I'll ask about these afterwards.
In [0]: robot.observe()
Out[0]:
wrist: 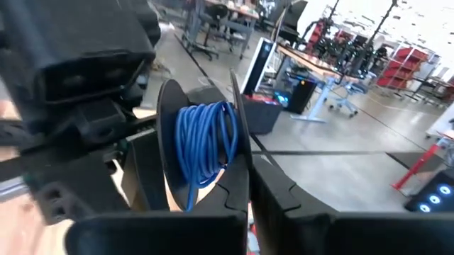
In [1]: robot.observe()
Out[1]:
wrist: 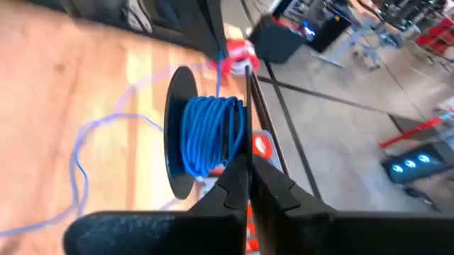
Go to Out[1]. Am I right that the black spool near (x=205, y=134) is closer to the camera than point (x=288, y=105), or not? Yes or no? Yes.
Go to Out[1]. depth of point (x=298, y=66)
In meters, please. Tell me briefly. That's 2.78 m.
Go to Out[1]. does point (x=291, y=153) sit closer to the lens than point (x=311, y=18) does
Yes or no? Yes.
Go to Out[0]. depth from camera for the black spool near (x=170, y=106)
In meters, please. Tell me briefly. Looks like 0.12 m.
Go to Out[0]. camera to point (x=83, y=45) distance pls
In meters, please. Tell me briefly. Around 0.10 m.
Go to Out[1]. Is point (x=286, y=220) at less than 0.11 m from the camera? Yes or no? Yes.
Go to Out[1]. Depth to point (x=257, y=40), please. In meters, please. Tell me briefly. It's about 2.27 m away.
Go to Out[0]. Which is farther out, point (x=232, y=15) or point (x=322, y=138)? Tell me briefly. Point (x=232, y=15) sits farther back.
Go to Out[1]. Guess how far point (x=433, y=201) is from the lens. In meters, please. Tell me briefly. The camera is 2.50 m from point (x=433, y=201).
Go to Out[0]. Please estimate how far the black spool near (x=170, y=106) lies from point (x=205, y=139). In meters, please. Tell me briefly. Roughly 0.03 m.
